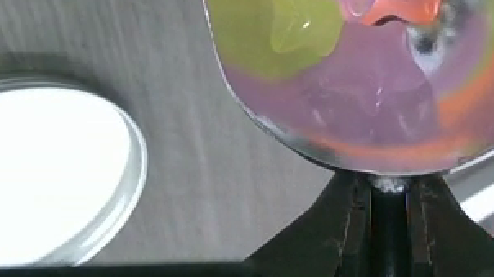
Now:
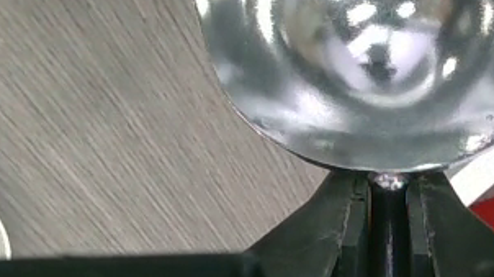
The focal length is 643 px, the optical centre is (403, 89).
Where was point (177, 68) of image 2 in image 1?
hidden
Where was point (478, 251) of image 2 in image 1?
on the gripper
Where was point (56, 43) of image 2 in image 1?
hidden
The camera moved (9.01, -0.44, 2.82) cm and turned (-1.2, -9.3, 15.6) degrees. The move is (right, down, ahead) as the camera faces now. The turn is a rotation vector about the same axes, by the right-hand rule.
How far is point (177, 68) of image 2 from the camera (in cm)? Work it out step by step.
Same point in image 1: hidden, so can't triangulate
Depth by eye: about 25.4 cm
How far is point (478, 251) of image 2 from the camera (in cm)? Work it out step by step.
Same point in image 1: it moves with the camera, so can't triangulate
Depth by eye: about 8.4 cm
